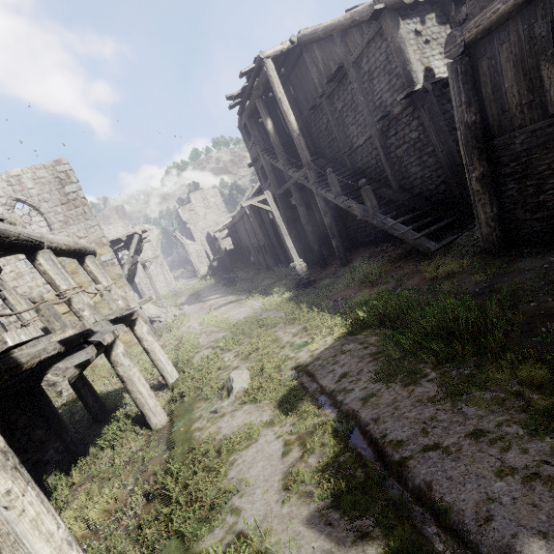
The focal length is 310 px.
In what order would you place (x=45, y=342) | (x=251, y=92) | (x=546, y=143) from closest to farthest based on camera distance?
1. (x=45, y=342)
2. (x=546, y=143)
3. (x=251, y=92)

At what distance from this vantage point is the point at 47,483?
555 cm

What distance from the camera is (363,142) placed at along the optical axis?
13.7 metres

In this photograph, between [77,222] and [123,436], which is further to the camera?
[77,222]

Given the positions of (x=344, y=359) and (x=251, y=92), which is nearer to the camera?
(x=344, y=359)

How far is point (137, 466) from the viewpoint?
18.9ft

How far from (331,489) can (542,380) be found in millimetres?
2454

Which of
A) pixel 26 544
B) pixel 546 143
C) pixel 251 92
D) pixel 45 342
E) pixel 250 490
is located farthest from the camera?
pixel 251 92

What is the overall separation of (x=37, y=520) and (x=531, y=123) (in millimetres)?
9654

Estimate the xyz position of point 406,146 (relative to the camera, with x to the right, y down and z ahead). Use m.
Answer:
(4.94, -4.99, 11.84)

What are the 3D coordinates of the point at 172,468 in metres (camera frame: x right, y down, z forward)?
(-1.55, 2.84, 4.58)

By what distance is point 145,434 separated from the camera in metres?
7.01

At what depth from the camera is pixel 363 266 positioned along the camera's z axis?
36.3 feet

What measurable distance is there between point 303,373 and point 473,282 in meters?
4.36

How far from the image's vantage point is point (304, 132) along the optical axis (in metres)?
17.9

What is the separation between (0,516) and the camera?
8.64 ft

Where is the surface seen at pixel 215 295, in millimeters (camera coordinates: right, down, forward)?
(-4692, 1377, 23371)

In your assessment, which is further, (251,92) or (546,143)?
(251,92)

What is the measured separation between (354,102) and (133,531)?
15334 millimetres

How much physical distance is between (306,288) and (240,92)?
11.3 metres

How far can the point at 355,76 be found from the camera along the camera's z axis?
12642mm

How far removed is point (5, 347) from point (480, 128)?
362 inches

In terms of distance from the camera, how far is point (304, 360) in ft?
21.5
